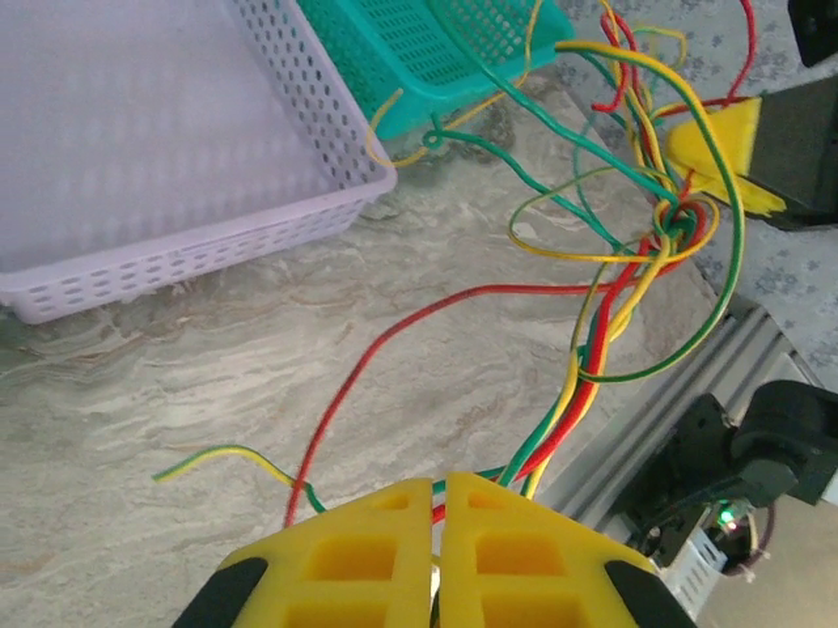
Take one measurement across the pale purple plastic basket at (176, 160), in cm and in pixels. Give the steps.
Actual span ~ 24.1 cm
Edges: (13, 161), (373, 161)
Span in the image = 373 - 13 = 360 px
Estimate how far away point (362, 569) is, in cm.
7.2
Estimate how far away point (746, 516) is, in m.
0.51
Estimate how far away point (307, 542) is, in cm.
6.8
